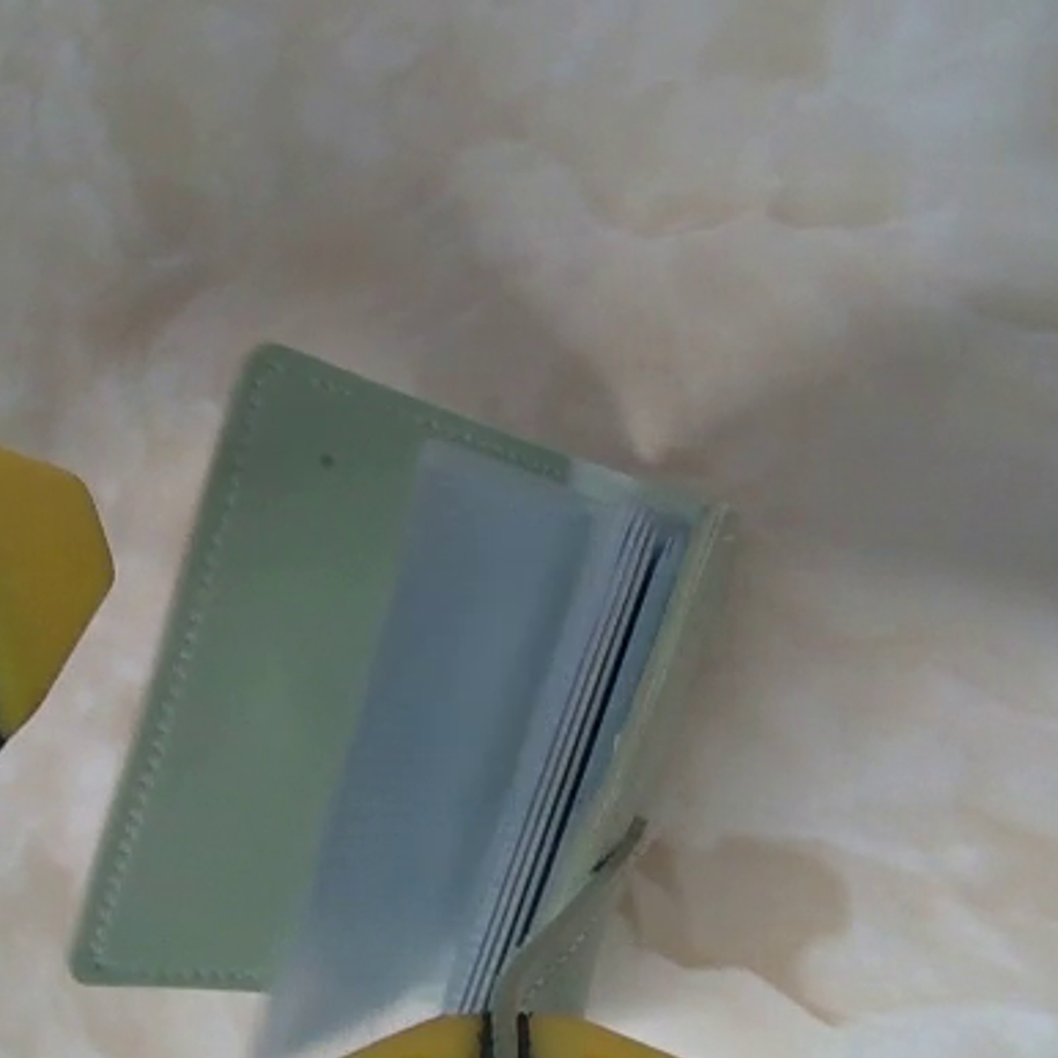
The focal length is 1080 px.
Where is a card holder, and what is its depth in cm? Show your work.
Pixel: (437, 618)
Endpoints: (160, 660), (637, 814)
Span in the image = √((637 − 160)² + (814 − 660)²) = 501 px
Physical span ≈ 8.5 cm
Depth = focal length × physical span / span in the image = 1080 × 8.5 / 501 = 18.3 cm
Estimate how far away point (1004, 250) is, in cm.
16.2
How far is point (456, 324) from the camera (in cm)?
21.1
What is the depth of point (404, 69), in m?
0.22
